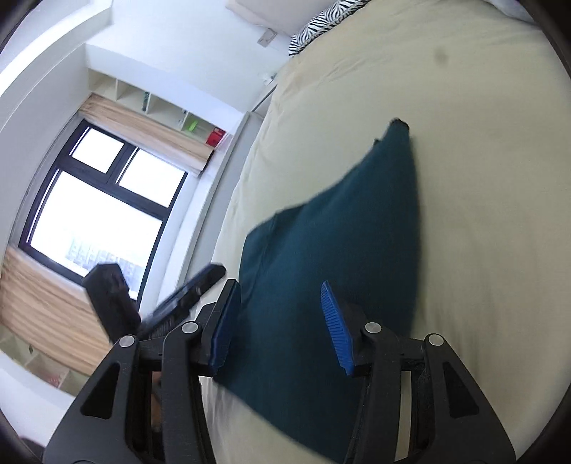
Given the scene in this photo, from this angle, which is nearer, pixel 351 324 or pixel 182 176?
pixel 351 324

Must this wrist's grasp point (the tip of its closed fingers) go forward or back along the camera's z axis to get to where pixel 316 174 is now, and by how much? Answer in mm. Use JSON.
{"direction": "forward", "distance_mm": 164}

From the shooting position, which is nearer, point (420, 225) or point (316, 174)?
point (420, 225)

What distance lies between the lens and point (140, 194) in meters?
2.139

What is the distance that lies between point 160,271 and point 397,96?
2433 mm

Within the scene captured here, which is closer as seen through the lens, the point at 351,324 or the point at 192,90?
the point at 351,324

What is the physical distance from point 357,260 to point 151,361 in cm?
13.7

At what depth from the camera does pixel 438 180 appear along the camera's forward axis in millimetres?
141

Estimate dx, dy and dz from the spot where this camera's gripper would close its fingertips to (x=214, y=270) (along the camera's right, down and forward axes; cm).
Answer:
(-8.3, 1.3, 13.6)

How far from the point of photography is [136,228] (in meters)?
2.088

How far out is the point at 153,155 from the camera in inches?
85.13

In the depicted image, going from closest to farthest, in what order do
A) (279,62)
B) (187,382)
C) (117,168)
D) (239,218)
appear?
(187,382)
(239,218)
(279,62)
(117,168)

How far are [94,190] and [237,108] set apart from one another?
1.834m

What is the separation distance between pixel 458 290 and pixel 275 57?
2019mm

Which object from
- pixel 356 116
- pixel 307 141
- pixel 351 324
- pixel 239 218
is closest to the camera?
pixel 351 324

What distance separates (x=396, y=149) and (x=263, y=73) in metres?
1.983

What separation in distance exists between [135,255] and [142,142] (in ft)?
4.181

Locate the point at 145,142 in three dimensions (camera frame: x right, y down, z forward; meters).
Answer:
(-1.521, -0.994, 2.005)

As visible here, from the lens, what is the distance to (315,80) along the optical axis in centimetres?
47.5

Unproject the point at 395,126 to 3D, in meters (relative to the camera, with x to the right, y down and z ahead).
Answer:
(0.119, -0.107, 0.187)

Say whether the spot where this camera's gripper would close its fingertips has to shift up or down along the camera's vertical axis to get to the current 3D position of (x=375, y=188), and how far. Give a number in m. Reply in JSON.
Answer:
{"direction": "up", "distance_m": 0.071}

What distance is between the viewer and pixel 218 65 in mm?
1562

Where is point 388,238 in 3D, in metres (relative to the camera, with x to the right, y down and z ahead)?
(0.077, 0.006, 0.143)

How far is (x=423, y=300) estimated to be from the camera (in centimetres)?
12.0

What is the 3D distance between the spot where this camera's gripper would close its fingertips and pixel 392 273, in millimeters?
74

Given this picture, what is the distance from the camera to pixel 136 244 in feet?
6.794

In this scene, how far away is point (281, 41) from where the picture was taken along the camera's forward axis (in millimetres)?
1283
